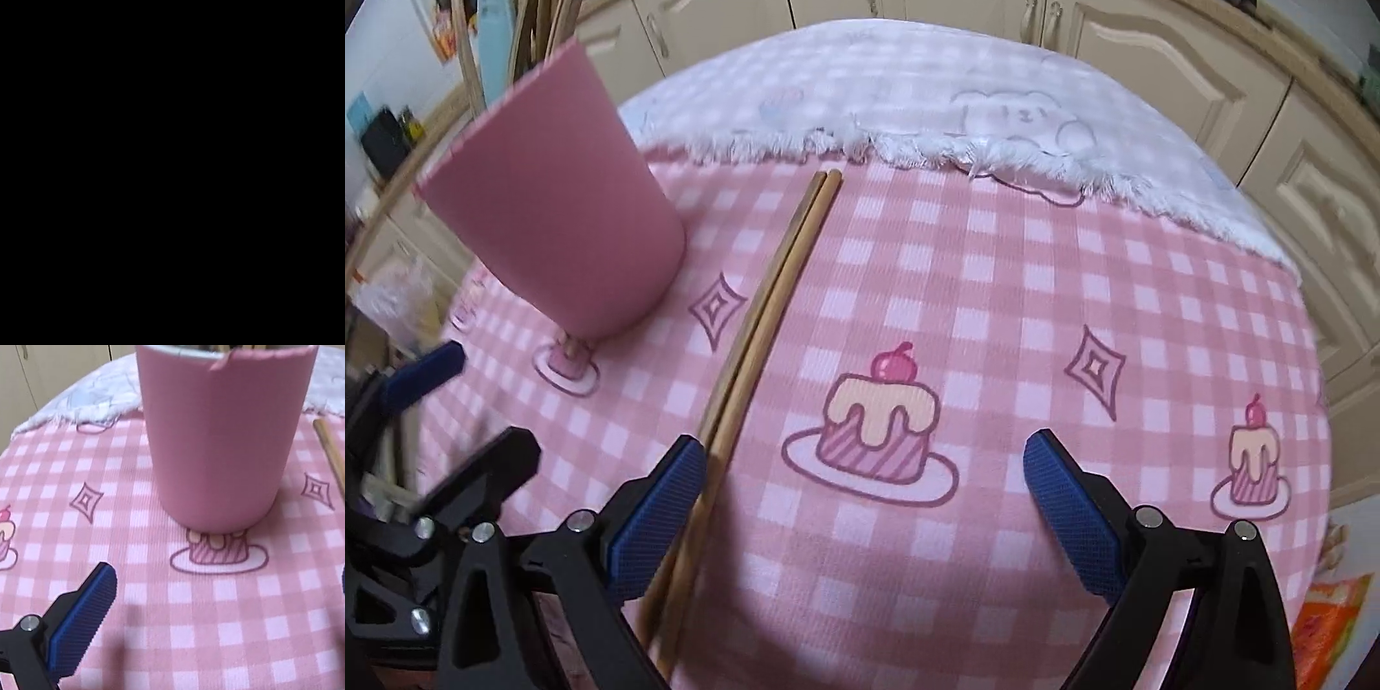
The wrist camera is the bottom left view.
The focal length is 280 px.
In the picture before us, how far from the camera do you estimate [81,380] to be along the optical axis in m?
0.28

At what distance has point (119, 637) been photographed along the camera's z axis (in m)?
0.14

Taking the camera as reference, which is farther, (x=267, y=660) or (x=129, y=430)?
(x=129, y=430)

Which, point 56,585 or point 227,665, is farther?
point 56,585

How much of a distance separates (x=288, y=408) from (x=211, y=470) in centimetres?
4.3

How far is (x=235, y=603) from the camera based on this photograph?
142mm

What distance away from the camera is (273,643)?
127mm

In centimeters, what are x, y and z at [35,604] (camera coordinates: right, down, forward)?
(-8.5, 5.4, 14.9)

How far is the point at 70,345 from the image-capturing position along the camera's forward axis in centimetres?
93.8

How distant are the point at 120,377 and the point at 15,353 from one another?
833 millimetres

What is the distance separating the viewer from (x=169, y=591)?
0.15 m

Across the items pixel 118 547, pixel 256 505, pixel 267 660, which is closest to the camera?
pixel 267 660

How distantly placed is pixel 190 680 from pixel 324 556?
0.346ft

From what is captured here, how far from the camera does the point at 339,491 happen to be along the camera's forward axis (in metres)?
0.17

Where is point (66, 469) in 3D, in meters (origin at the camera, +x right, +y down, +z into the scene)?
(-0.085, -0.035, 0.207)

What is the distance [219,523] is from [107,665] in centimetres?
10.1

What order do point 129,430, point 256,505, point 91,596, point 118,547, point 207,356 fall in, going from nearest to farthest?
point 207,356 < point 91,596 < point 256,505 < point 118,547 < point 129,430

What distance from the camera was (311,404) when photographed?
0.22 m

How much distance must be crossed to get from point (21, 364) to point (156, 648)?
1075 mm

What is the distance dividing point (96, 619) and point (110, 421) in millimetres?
182

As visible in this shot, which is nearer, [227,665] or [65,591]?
[227,665]

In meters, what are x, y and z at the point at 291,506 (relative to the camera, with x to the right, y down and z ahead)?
(0.078, -0.006, 0.171)

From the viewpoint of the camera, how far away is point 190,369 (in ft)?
0.27
